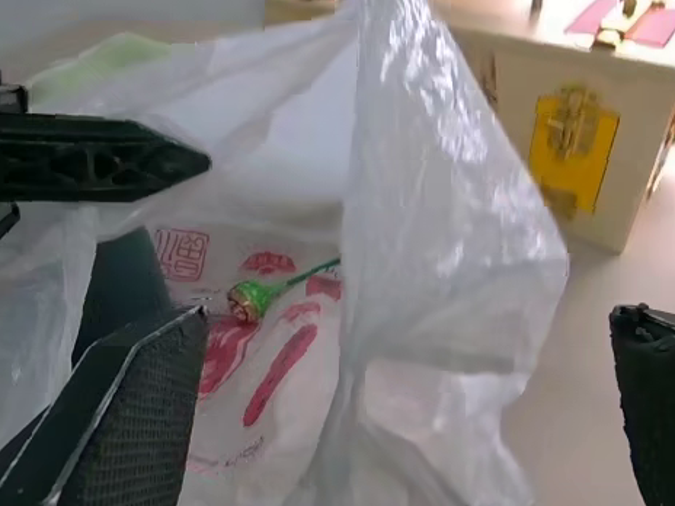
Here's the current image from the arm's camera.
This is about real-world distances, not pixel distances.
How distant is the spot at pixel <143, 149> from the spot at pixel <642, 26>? Approximately 10.5 in.
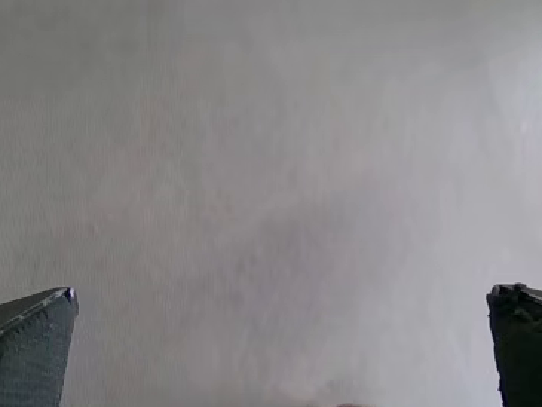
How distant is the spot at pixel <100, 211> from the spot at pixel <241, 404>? Approximately 2.3 in.
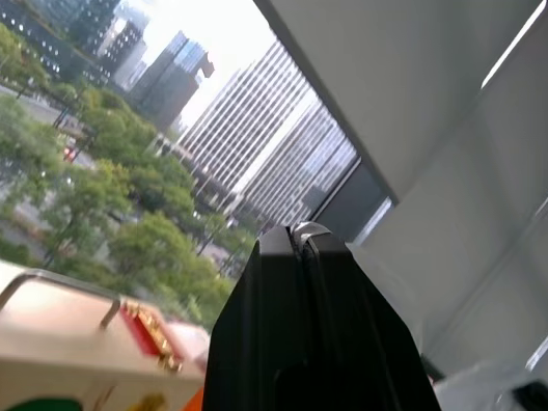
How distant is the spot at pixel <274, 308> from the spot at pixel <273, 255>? Approximately 0.6 in.
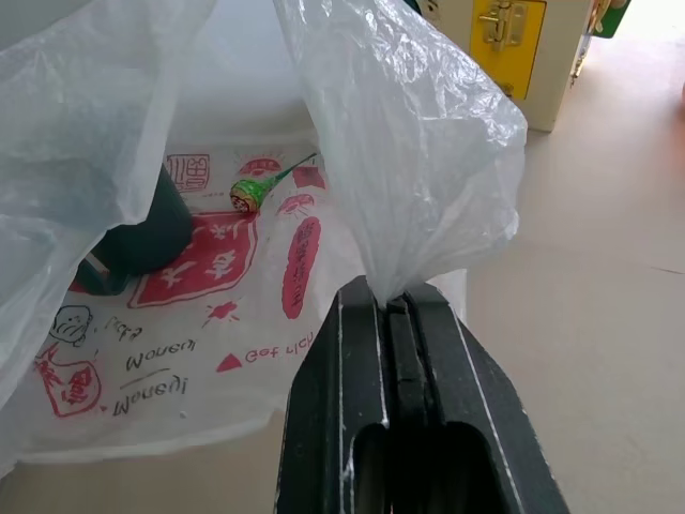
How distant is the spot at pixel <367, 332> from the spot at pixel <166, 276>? Approximately 8.8 in.
